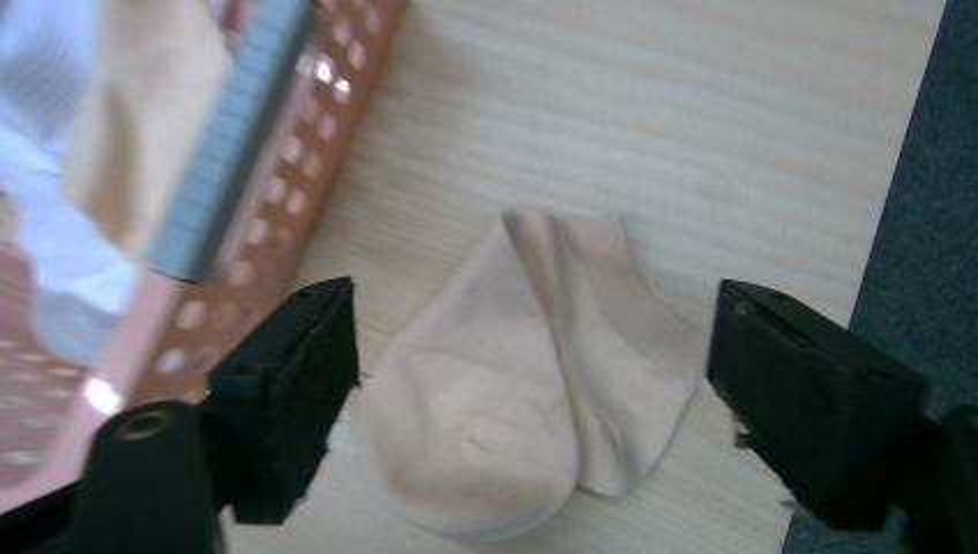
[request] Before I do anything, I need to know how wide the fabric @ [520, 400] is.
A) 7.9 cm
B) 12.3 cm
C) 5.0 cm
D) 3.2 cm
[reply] B
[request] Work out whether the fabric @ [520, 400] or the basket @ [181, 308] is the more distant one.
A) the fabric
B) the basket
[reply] A
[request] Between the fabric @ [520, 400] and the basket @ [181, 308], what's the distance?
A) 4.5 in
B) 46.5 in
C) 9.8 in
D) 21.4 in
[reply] A
